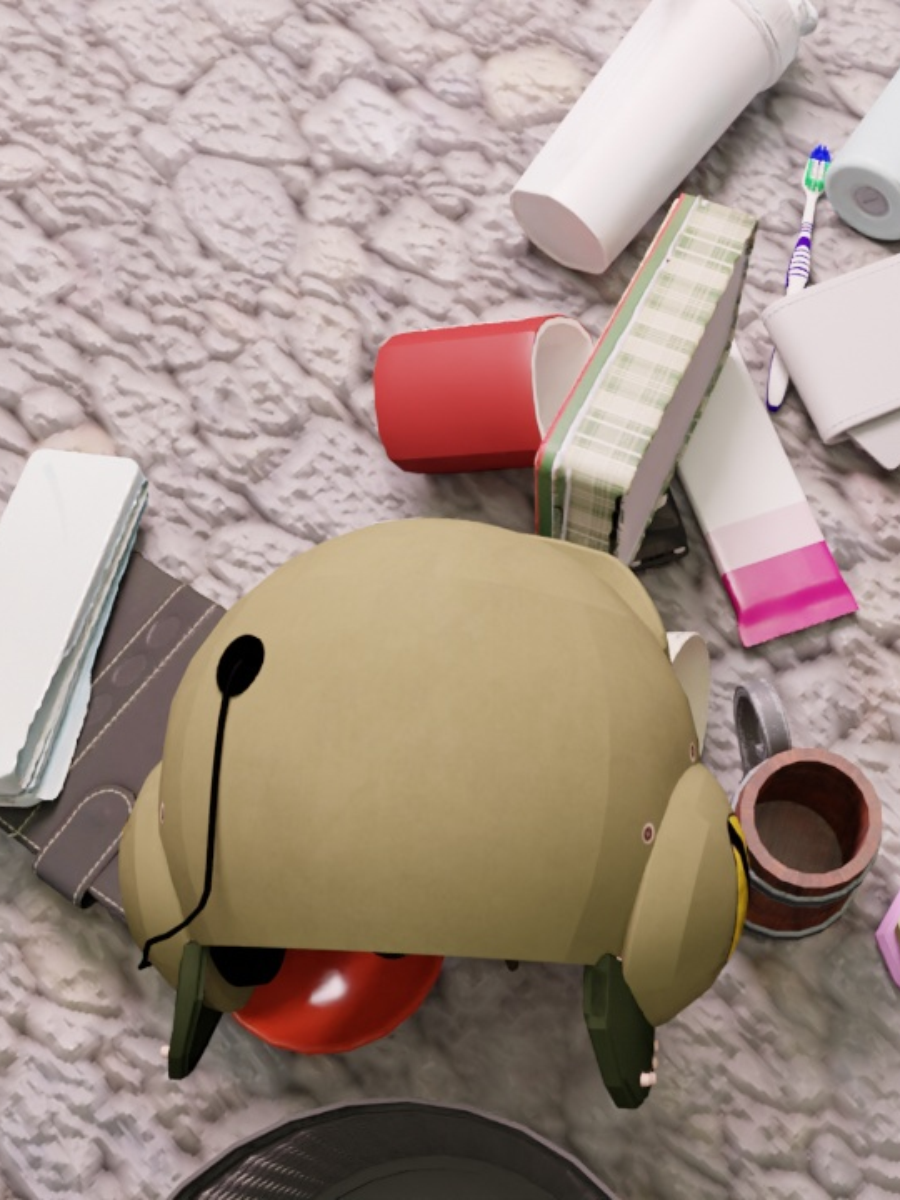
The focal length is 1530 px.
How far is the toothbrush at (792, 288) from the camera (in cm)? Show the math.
Edge pixels: (820, 144), (772, 411)
True span across the line of sight ≈ 16.4 cm
Span in the image = √((820 − 772)² + (411 − 144)²) = 271 px
Distance = focal length × true span ÷ span in the image = 1530 × 16.4 ÷ 271 = 92.6 cm
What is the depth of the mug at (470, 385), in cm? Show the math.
Edge pixels: (372, 370), (582, 370)
True span across the line of sight ≈ 11.6 cm
Span in the image = 582 − 372 = 210 px
Distance = focal length × true span ÷ span in the image = 1530 × 11.6 ÷ 210 = 84.5 cm
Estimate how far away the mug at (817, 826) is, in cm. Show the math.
Edge pixels: (764, 684), (768, 938)
True span across the line of sight ≈ 12.6 cm
Span in the image = √((768 − 764)² + (938 − 684)²) = 254 px
Distance = focal length × true span ÷ span in the image = 1530 × 12.6 ÷ 254 = 75.9 cm
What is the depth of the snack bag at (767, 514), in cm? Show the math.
Edge pixels: (730, 349), (852, 613)
True span across the line of sight ≈ 16.6 cm
Span in the image = √((852 − 730)² + (613 − 349)²) = 291 px
Distance = focal length × true span ÷ span in the image = 1530 × 16.6 ÷ 291 = 87.3 cm
